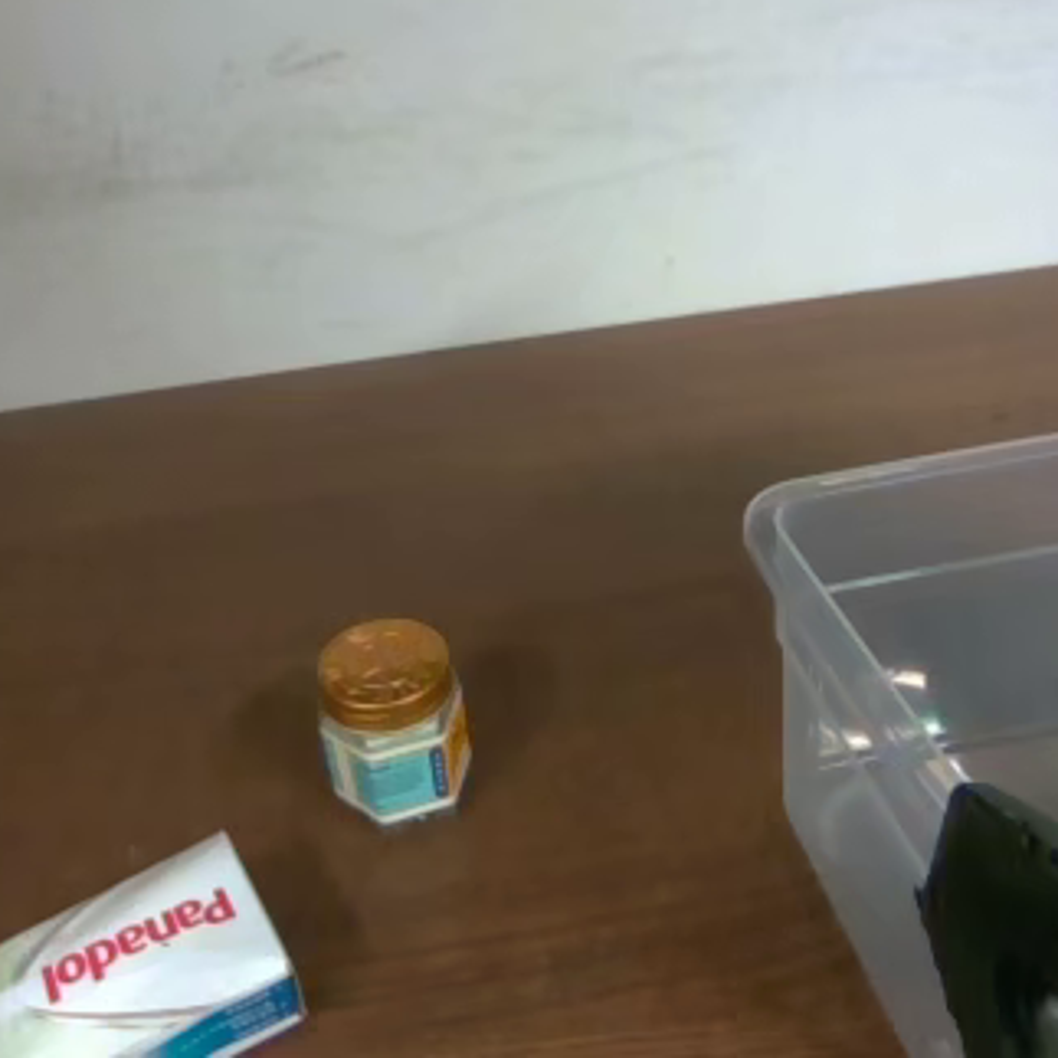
max dimension of the jar	2.4 inches
width of the jar	1.6 inches
measured depth of the jar	12.1 inches
